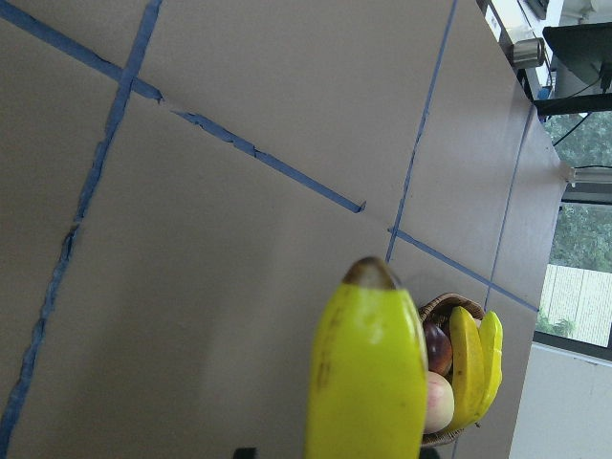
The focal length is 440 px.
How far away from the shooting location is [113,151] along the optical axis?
0.311m

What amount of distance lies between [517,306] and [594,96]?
1.701ft

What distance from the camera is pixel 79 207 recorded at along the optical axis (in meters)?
0.299

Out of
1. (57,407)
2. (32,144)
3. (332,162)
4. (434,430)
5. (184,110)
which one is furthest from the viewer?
(434,430)

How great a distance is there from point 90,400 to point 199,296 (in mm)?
110

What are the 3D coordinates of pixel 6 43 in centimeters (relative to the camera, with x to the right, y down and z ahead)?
(-17.5, -11.0, 25.8)

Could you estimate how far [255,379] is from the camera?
43.9 centimetres

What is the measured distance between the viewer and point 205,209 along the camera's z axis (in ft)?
1.224

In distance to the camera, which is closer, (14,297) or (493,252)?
(14,297)

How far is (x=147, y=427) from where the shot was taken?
0.356m

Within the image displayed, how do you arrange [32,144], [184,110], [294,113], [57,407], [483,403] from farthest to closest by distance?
[483,403]
[294,113]
[184,110]
[57,407]
[32,144]

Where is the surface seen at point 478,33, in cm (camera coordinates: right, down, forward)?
(28.1, -32.4, 72.6)

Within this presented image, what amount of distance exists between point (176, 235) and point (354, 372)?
0.250 meters

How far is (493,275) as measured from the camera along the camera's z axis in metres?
0.905

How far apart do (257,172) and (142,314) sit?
0.522ft

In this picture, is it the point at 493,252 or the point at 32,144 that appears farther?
the point at 493,252

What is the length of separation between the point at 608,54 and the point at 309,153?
0.827 meters

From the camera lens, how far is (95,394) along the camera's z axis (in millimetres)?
321

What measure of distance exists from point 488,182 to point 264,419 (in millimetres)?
604

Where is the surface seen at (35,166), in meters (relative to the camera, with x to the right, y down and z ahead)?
(-0.169, -0.041, 0.276)

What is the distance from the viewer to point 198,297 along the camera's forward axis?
14.89 inches

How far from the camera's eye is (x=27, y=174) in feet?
0.897

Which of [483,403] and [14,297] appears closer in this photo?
[14,297]
